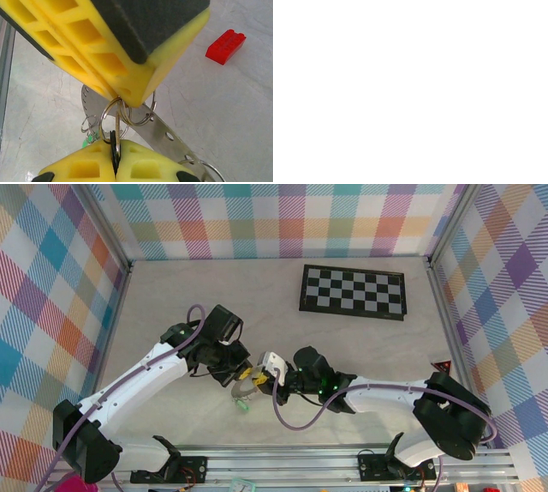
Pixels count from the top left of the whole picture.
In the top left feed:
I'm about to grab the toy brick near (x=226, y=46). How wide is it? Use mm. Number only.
34

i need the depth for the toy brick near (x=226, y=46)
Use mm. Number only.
302

